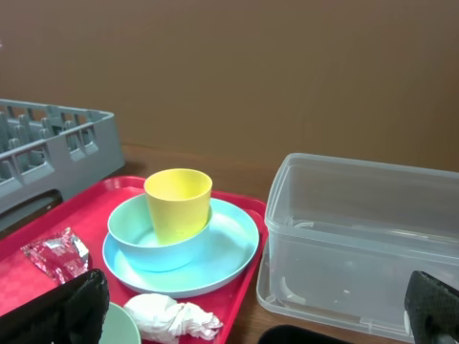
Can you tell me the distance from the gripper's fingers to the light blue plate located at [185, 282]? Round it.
27 cm
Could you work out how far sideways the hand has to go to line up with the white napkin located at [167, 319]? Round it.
left 8 cm
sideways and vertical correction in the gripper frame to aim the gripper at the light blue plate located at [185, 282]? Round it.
left 8 cm / down 18 cm
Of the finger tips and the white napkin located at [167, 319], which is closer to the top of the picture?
the finger tips
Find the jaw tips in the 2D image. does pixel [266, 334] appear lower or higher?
lower
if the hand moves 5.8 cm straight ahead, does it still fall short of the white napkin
yes
